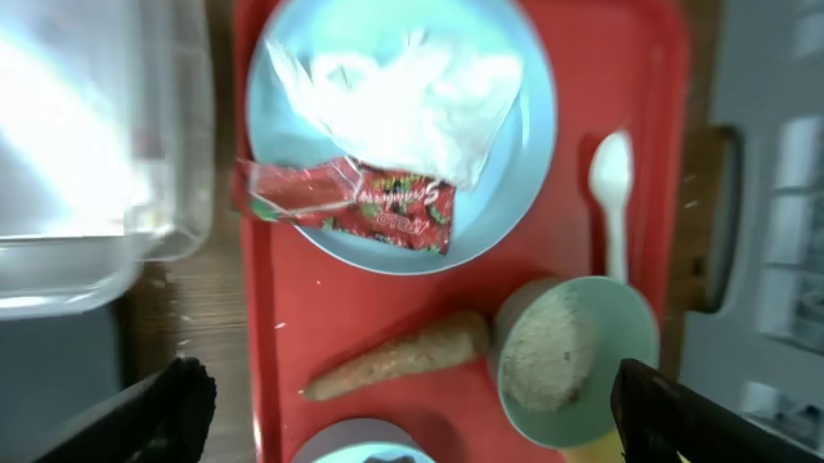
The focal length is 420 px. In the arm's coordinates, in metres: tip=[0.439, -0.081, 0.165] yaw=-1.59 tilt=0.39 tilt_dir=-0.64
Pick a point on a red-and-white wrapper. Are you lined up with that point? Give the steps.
Red-and-white wrapper: at (361, 203)
Spot straight below the gripper: (348, 251)
Error right in the picture ≈ 0.007 m
Error up in the picture ≈ 0.028 m
Picture right, in the arm's axes = (cos(yaw), sin(yaw)) = (cos(-1.59), sin(-1.59)) = (-0.019, -1.000)
Picture up, in the arm's axes = (-sin(yaw), cos(yaw)) = (1.000, -0.019)
Move = error right * picture right + error up * picture up = 0.007 * (-0.019, -1.000) + 0.028 * (1.000, -0.019) = (0.028, -0.008) m
Goal = tip + move = (0.439, -0.081) + (0.028, -0.008) = (0.467, -0.089) m
Length of the move = sqrt(0.028^2 + (-0.008)^2) = 0.029 m
Lined up (within 0.02 m)? 0.029 >= 0.02, so no
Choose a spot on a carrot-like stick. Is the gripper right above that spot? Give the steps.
Carrot-like stick: at (399, 360)
Spot straight below the gripper: (348, 251)
Error right in the picture ≈ 0.030 m
Error up in the picture ≈ -0.069 m
Picture right, in the arm's axes = (cos(yaw), sin(yaw)) = (cos(-1.59), sin(-1.59)) = (-0.019, -1.000)
Picture up, in the arm's axes = (-sin(yaw), cos(yaw)) = (1.000, -0.019)
Move = error right * picture right + error up * picture up = 0.030 * (-0.019, -1.000) + (-0.069) * (1.000, -0.019) = (-0.070, -0.029) m
Goal = tip + move = (0.439, -0.081) + (-0.070, -0.029) = (0.369, -0.110) m
Length of the move = sqrt((-0.070)^2 + (-0.029)^2) = 0.076 m
Lined up (within 0.02 m)? 0.076 >= 0.02, so no
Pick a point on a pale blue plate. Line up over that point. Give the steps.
Pale blue plate: at (515, 167)
Spot straight below the gripper: (348, 251)
Error right in the picture ≈ 0.112 m
Error up in the picture ≈ 0.051 m
Picture right, in the arm's axes = (cos(yaw), sin(yaw)) = (cos(-1.59), sin(-1.59)) = (-0.019, -1.000)
Picture up, in the arm's axes = (-sin(yaw), cos(yaw)) = (1.000, -0.019)
Move = error right * picture right + error up * picture up = 0.112 * (-0.019, -1.000) + 0.051 * (1.000, -0.019) = (0.049, -0.113) m
Goal = tip + move = (0.439, -0.081) + (0.049, -0.113) = (0.488, -0.194) m
Length of the move = sqrt(0.049^2 + (-0.113)^2) = 0.123 m
Lined up already (within 0.02 m)? 0.123 >= 0.02, so no
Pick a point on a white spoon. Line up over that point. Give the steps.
White spoon: at (612, 193)
Spot straight below the gripper: (348, 251)
Error right in the picture ≈ 0.188 m
Error up in the picture ≈ 0.034 m
Picture right, in the arm's axes = (cos(yaw), sin(yaw)) = (cos(-1.59), sin(-1.59)) = (-0.019, -1.000)
Picture up, in the arm's axes = (-sin(yaw), cos(yaw)) = (1.000, -0.019)
Move = error right * picture right + error up * picture up = 0.188 * (-0.019, -1.000) + 0.034 * (1.000, -0.019) = (0.030, -0.189) m
Goal = tip + move = (0.439, -0.081) + (0.030, -0.189) = (0.469, -0.270) m
Length of the move = sqrt(0.030^2 + (-0.189)^2) = 0.191 m
Lined up already (within 0.02 m)? 0.191 >= 0.02, so no
